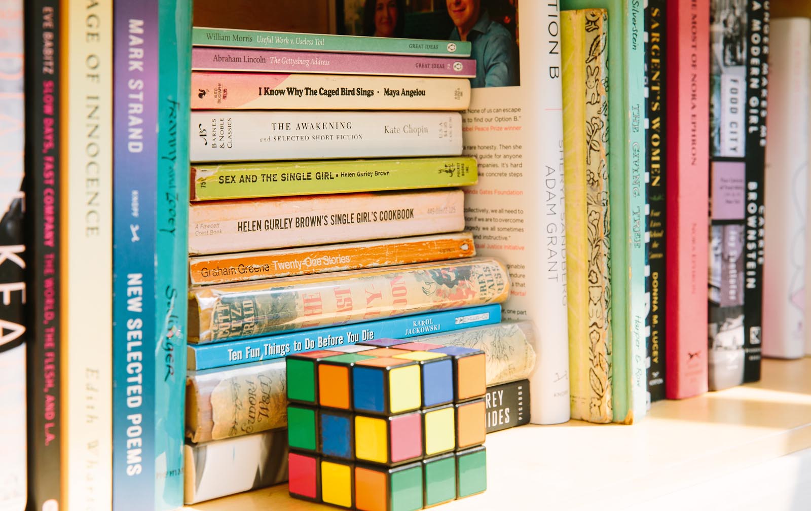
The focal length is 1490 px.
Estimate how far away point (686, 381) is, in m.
1.03
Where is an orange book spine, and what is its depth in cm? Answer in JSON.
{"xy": [328, 259], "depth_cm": 90.5}
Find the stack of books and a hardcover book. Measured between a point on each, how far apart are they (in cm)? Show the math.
Stack of books: pixel (324, 226), depth ≈ 91.2 cm
Hardcover book: pixel (586, 210), depth ≈ 96.1 cm
Difference across the image ≈ 16.7 cm
Depth difference = 96.1 - 91.2 = 4.9 cm
Distance = √(difference across the image² + depth difference²) = √(16.7² + 4.9²) = 17.4 cm
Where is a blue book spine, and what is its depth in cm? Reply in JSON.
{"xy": [336, 337], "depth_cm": 88.5}
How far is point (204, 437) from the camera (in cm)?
82.0
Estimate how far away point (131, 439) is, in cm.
78.5
